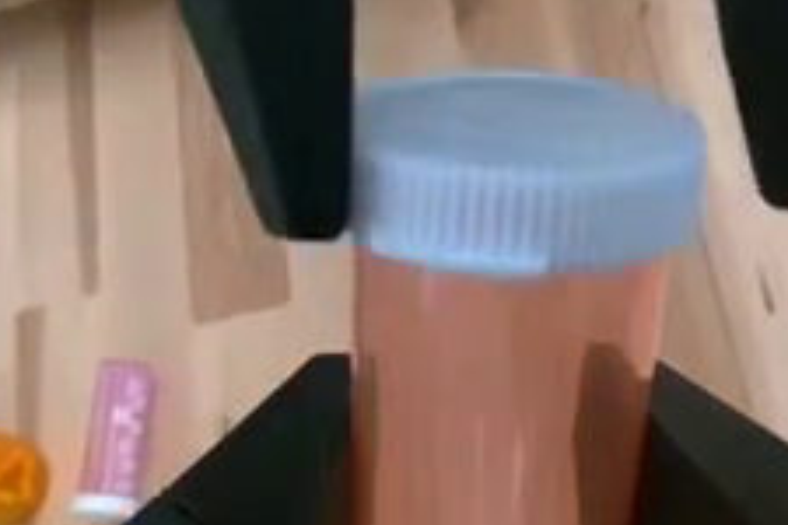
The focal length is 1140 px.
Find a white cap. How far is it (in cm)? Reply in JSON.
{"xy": [527, 173], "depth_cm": 7.5}
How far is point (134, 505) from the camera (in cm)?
44.7
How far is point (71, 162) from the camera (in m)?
0.53
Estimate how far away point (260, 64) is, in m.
0.07
